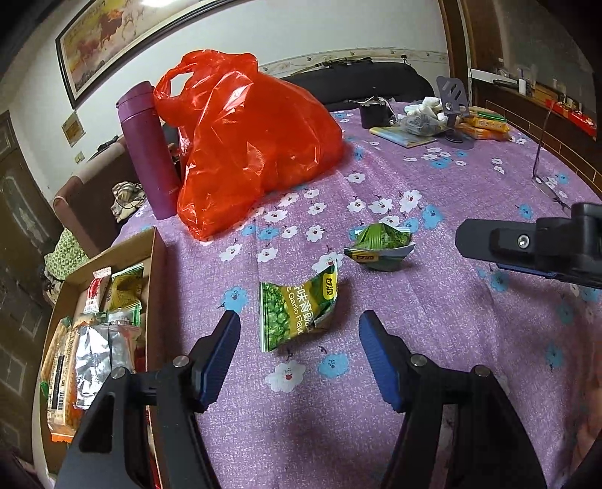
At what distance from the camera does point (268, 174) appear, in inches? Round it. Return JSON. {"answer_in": 10}
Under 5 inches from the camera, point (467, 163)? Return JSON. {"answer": false}
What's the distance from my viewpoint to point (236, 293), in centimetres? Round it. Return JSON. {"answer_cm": 20}
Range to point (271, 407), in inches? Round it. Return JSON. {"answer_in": 5}
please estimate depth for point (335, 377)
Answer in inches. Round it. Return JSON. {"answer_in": 5}
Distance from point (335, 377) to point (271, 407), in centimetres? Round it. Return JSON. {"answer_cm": 5}
